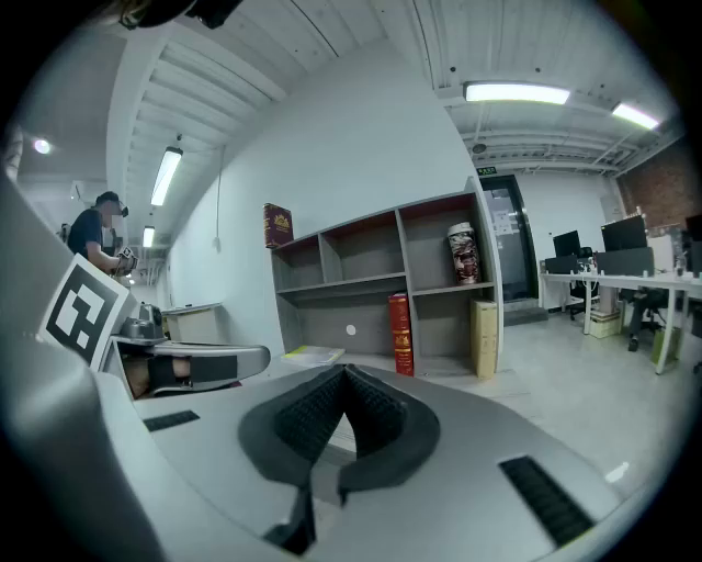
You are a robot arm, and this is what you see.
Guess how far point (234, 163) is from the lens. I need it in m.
1.161 m
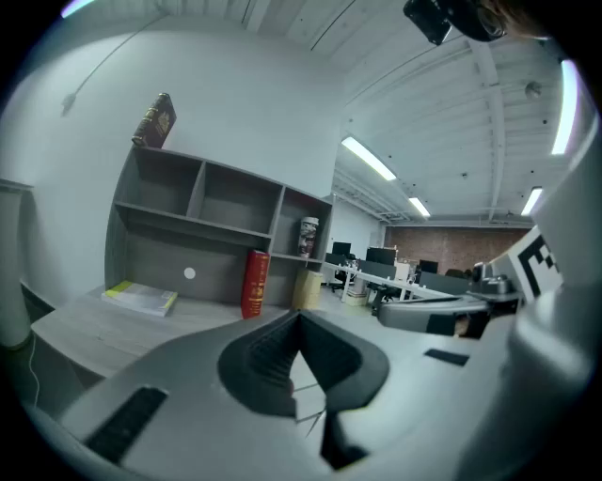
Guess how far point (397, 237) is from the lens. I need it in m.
4.761 m
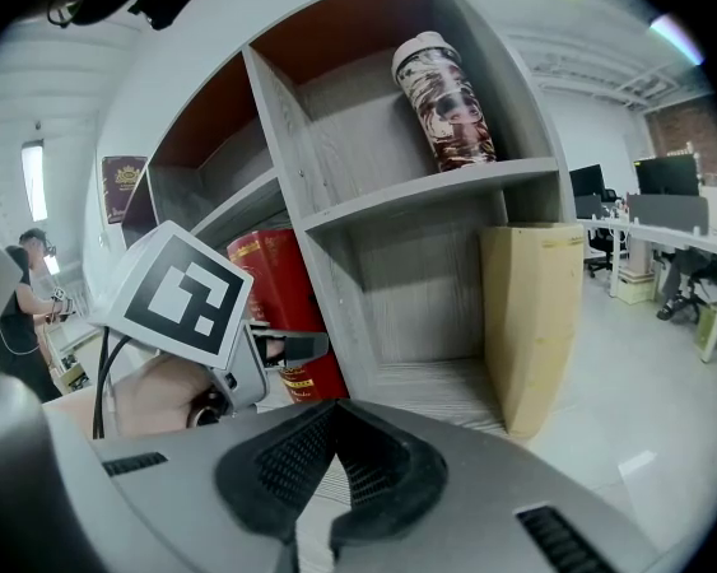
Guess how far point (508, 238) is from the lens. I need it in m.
0.156 m
